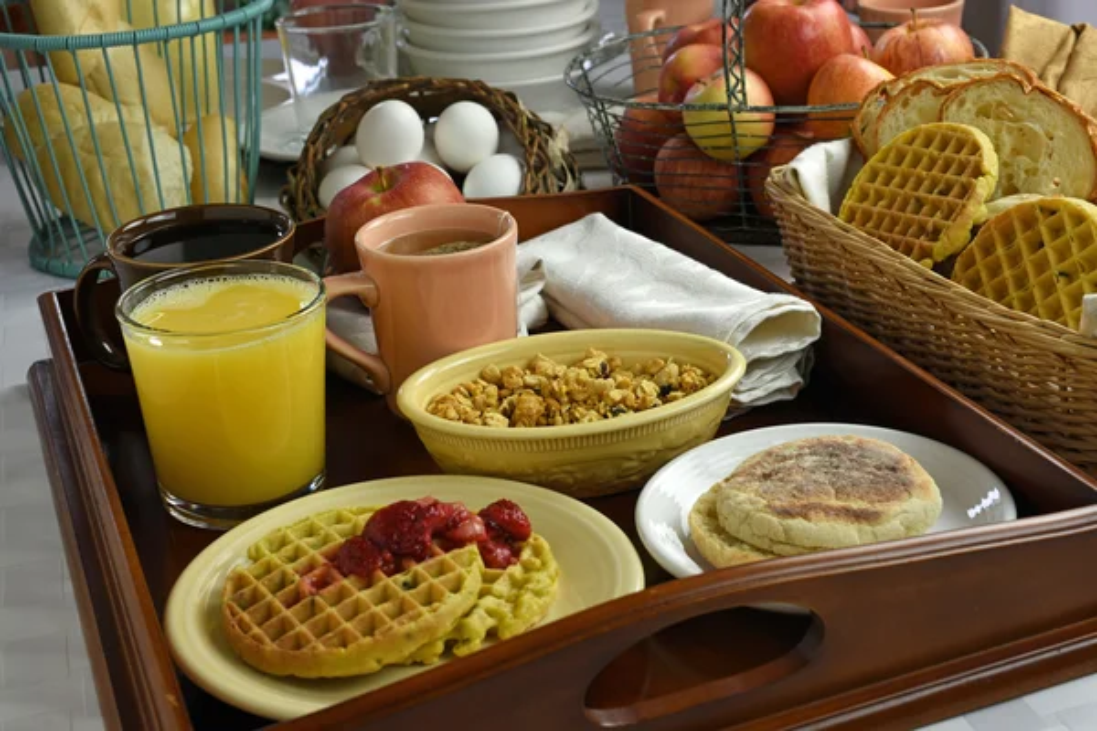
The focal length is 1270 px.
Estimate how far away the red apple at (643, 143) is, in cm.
143.7
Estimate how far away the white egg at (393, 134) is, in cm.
136.4
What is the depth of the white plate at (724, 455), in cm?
78.0
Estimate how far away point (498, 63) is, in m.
1.711
